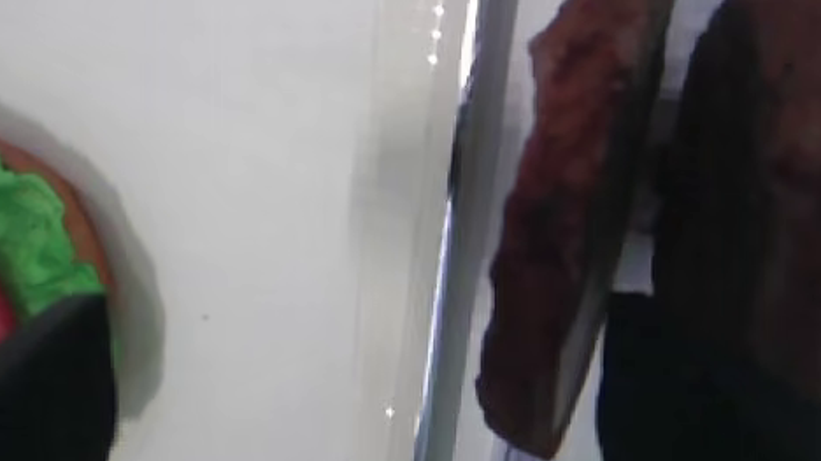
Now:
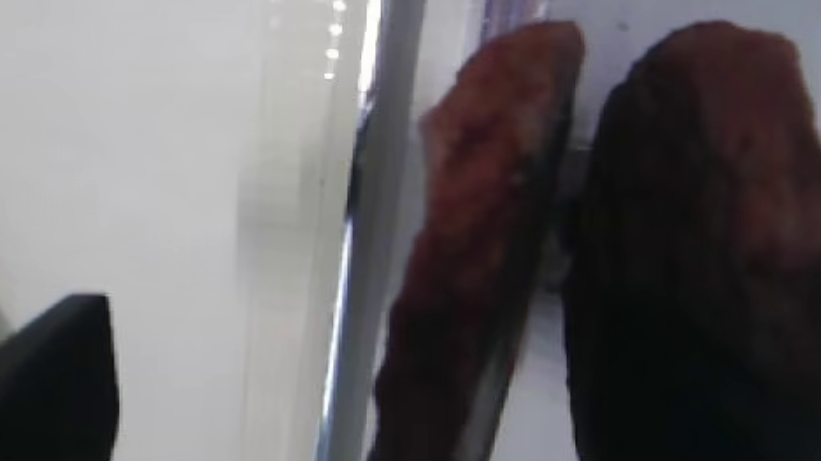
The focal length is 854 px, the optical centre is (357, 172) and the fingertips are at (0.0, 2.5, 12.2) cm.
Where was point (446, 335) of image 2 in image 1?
[555, 220]
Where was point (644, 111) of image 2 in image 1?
[720, 53]
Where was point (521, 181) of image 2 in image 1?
[622, 88]
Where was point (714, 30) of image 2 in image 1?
out of view
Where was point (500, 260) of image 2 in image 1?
[603, 156]
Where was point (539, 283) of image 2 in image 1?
[632, 225]
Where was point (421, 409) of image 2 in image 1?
[534, 284]
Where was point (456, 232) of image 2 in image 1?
[564, 131]
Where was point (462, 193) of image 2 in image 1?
[568, 98]
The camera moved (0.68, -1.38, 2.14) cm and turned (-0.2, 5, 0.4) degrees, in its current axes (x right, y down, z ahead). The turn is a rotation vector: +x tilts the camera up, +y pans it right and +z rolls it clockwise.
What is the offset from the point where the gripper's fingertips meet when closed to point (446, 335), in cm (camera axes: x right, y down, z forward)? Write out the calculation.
In image 1: (555, 220)
Lens distortion: small
Corrected for the turn = (555, 220) rotated by (0.2, -5, -0.4) degrees = (478, 215)
Parallax in y = 215 - 335 = -120 px
Pixels from centre = 215 - 172 = 43 px
Depth = (focal length * move down - pixels from centre * move ahead) / parallax = (854 * (-1.38) - 43 * 2.14) / (-120) = (-1178.52 - 92.02) / (-120) = -1270.54 / (-120) = 10.6 cm
Right of the camera = (x - centre x) * depth / focal length = (446 - 357) * 10.6 / 854 = 1.1 cm
Down from the camera = (y - centre y) * depth / focal length = (335 - 172) * 10.6 / 854 = 2.0 cm
Offset = (right, down, depth) - fingertips = (1.1, 2.0, 10.6) - (0.0, 2.5, 12.2) = (1.1, -0.5, -1.6) cm
Between the fingers? maybe
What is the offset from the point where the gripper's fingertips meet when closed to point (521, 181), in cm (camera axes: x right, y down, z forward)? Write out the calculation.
In image 1: (622, 88)
Lens distortion: small
Corrected for the turn = (622, 88) rotated by (0.2, -5, -0.4) degrees = (542, 85)
Parallax in y = 85 - 181 = -96 px
Pixels from centre = 85 - 172 = -87 px
Depth = (focal length * move down - pixels from centre * move ahead) / parallax = (854 * (-1.38) - (-87) * 2.14) / (-96) = (-1178.52 - (-186.18)) / (-96) = -992.34 / (-96) = 10.3 cm
Right of the camera = (x - centre x) * depth / focal length = (521 - 357) * 10.3 / 854 = 2.0 cm
Down from the camera = (y - centre y) * depth / focal length = (181 - 172) * 10.3 / 854 = 0.1 cm
Offset = (right, down, depth) - fingertips = (2.0, 0.1, 10.3) - (0.0, 2.5, 12.2) = (2.0, -2.4, -1.9) cm
Between the fingers? no
